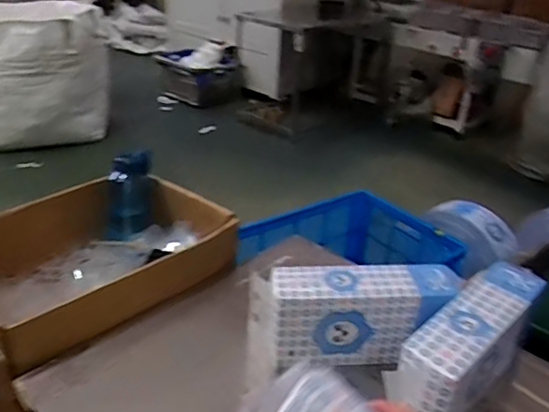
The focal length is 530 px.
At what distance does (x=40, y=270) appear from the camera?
129.8 centimetres

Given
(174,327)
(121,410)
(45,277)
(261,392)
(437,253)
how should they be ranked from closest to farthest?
(261,392), (121,410), (174,327), (45,277), (437,253)

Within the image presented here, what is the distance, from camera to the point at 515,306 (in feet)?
3.054

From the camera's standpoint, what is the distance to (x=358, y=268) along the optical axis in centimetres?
99.5

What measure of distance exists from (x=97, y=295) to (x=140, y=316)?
104 millimetres

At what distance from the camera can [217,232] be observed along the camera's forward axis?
1.248 metres

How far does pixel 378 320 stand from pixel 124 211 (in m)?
0.799

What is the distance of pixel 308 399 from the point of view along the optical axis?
57.4 centimetres

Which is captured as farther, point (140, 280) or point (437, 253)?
point (437, 253)

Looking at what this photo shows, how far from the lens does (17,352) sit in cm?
90.8

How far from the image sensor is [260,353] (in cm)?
104.1

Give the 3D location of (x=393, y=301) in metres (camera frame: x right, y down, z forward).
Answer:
(0.209, 0.169, 0.928)

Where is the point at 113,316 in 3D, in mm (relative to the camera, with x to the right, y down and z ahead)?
(-312, 215, 1022)

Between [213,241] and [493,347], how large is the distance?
63.7 centimetres

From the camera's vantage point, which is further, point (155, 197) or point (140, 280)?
point (155, 197)

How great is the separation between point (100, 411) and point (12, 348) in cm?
19.6

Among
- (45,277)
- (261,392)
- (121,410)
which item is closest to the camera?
(261,392)

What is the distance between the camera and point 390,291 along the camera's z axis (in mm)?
934

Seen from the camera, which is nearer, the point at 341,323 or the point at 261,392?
the point at 261,392

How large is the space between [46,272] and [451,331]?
95.7 cm

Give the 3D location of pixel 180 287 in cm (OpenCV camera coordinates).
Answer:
(-20.4, 17.8, 114.1)

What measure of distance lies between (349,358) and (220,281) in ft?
1.206

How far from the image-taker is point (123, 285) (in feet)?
3.423
